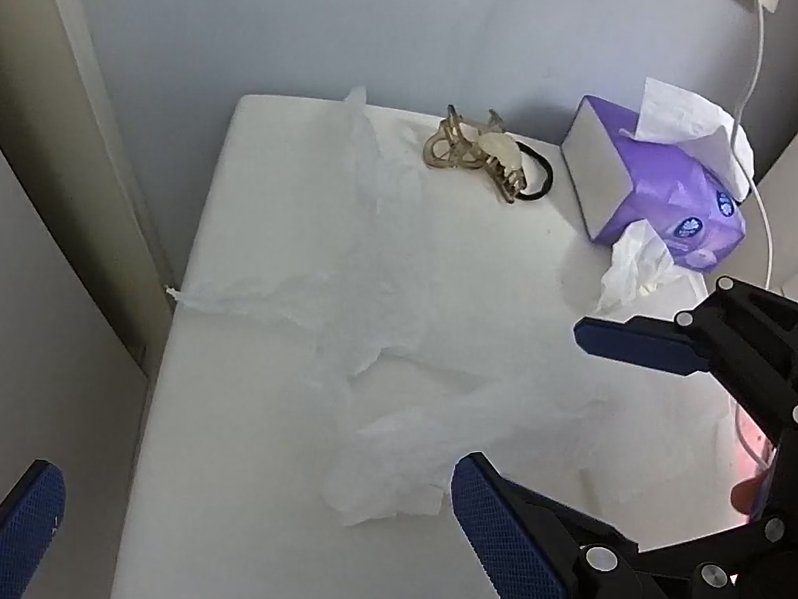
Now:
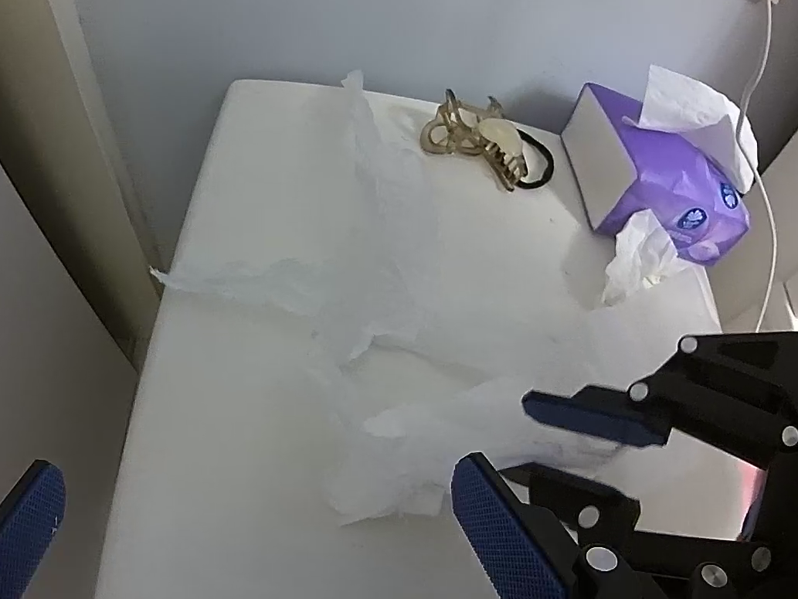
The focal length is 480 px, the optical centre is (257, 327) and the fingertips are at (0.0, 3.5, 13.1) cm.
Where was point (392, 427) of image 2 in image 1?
[392, 432]
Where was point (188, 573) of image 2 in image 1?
[203, 569]
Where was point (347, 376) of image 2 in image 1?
[350, 386]
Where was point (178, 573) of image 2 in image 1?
[194, 568]
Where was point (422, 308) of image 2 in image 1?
[422, 319]
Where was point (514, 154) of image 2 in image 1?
[513, 167]
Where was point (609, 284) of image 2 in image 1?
[605, 293]
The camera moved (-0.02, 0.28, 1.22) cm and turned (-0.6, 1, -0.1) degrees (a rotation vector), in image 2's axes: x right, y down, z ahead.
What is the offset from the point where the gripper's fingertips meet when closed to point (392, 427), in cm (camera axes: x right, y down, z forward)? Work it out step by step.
In image 1: (392, 432)
Lens distortion: small
With the camera's turn undone = (392, 432) rotated by (0.6, -1, 0.1) degrees = (383, 426)
Shift in x = 383 − 392 = -9 px, too small to triangulate
Depth ≈ 20.6 cm
Right of the camera ≈ 6.1 cm
Down from the camera ≈ 4.5 cm
From the fingertips = (right, down, depth) − fingertips = (6.1, 4.5, 20.6) − (0.0, 3.5, 13.1) = (6.1, 1.0, 7.5) cm
Between the fingers? no
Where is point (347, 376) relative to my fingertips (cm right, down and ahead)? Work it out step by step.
In image 1: (350, 386)
Lens distortion: small
With the camera's turn undone = (350, 386) rotated by (0.6, -1, 0.1) degrees = (341, 381)
Shift in x = 341 − 347 = -6 px, too small to triangulate
Depth ≈ 21.7 cm
Right of the camera = (x − centre x) × depth / focal length = (347 − 257) × 21.7 / 480 = 4.1 cm
Down from the camera = (y − centre y) × depth / focal length = (376 − 327) × 21.7 / 480 = 2.2 cm
From the fingertips = (right, down, depth) − fingertips = (4.1, 2.2, 21.7) − (0.0, 3.5, 13.1) = (4.1, -1.3, 8.6) cm
Between the fingers? no
